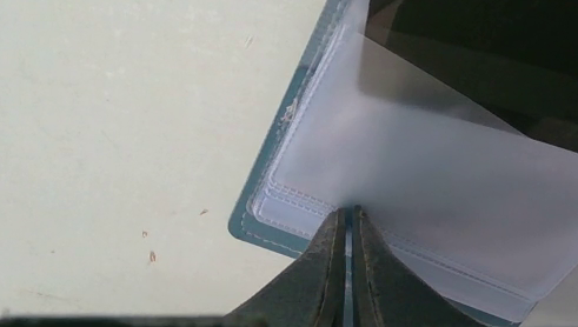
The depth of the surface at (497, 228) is 5.6 in.
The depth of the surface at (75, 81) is 5.7 in.
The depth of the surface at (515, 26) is 3.8 in.
